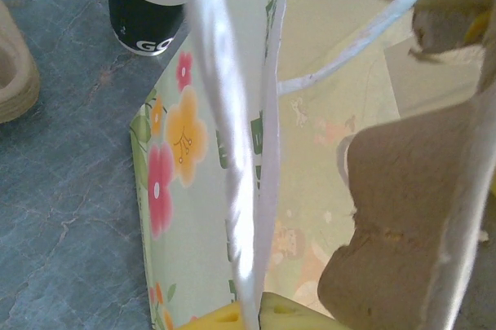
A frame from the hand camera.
The fingertips will meet the brown pulp cup carrier located at [19, 71] after a gripper-frame move of 176 mm to the left, 52 mm up and 174 mm forward.
